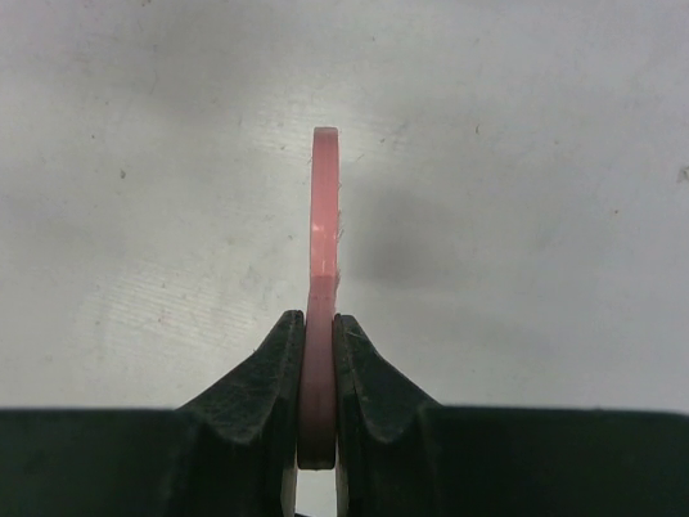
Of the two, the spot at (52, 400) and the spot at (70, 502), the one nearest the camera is the spot at (70, 502).
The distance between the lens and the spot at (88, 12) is 35.1 cm.
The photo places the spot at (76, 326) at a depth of 37.8 cm.
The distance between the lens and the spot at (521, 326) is 36.5 cm.
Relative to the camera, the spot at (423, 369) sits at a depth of 37.2 cm.
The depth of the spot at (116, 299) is 37.4 cm.
